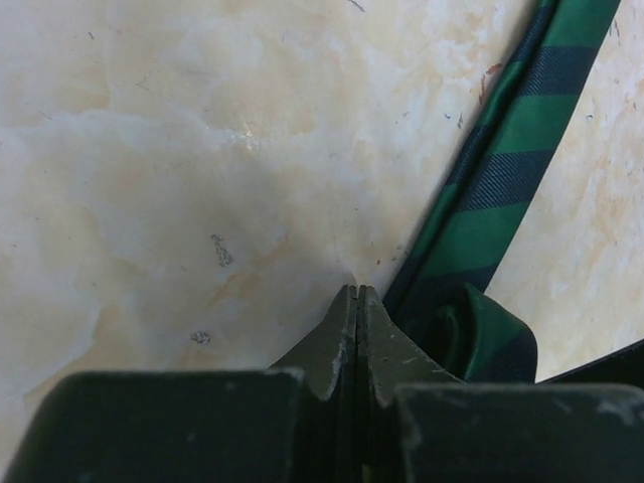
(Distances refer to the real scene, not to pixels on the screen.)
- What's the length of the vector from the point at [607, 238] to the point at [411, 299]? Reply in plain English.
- From the point at [607, 238] to the point at [411, 299] it is 0.166 metres.
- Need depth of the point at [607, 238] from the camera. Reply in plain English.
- The depth at the point at [607, 238] is 0.248 metres.
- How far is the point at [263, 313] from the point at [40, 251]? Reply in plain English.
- The point at [40, 251] lies at a distance from the point at [263, 313] of about 0.061 metres.
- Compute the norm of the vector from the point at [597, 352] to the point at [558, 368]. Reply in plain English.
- distance from the point at [597, 352] to the point at [558, 368] is roughly 0.044 metres
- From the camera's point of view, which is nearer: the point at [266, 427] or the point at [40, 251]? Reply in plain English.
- Looking at the point at [266, 427] and the point at [40, 251], what sits nearer the lens is the point at [266, 427].
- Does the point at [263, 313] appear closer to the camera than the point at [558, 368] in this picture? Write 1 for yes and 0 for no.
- 1
